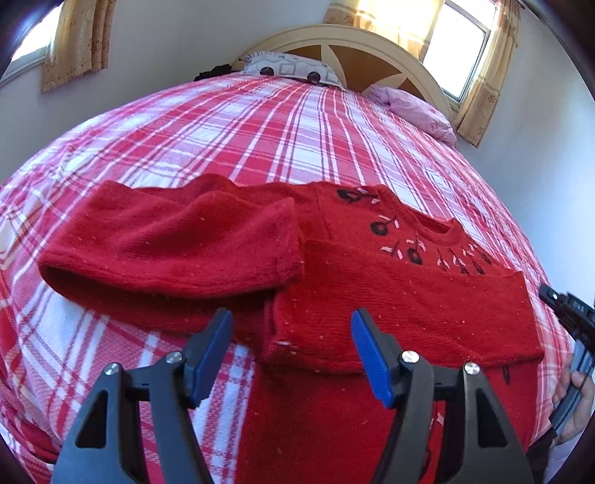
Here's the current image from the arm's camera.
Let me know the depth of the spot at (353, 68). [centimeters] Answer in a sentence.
Measured from the camera, the spot at (353, 68) is 120.3 centimeters away.
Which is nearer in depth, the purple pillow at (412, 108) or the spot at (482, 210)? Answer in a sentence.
Comparing the purple pillow at (412, 108) and the spot at (482, 210), the smaller distance from the camera belongs to the spot at (482, 210).
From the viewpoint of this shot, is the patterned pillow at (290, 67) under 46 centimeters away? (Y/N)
N
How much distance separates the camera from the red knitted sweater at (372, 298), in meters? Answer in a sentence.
The distance from the camera to the red knitted sweater at (372, 298) is 0.152 meters.
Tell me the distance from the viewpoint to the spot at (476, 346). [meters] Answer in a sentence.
Measured from the camera, the spot at (476, 346) is 0.145 meters away.
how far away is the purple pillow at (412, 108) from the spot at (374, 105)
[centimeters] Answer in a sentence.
Between the spot at (374, 105) and the purple pillow at (412, 108), the distance is 24.3 centimeters.
